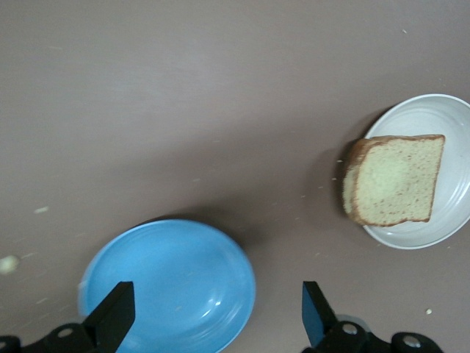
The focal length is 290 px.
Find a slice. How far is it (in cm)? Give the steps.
Pixel: (389, 185)
Endpoints: (393, 136), (393, 224)
Size in pixels = 224 - 136 = 88 px
Physical size ~ 10.9 cm
Distance from the camera = focal length * physical size / size in pixels = 290 * 10.9 / 88 = 35.9 cm
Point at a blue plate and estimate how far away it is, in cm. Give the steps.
Pixel: (189, 272)
Endpoints: (81, 286), (255, 286)
Size in pixels = 255 - 81 = 174 px
Physical size ~ 20.0 cm
Distance from the camera = focal length * physical size / size in pixels = 290 * 20.0 / 174 = 33.3 cm
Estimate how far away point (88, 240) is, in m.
0.33
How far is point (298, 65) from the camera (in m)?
0.32
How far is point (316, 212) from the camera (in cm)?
37.0
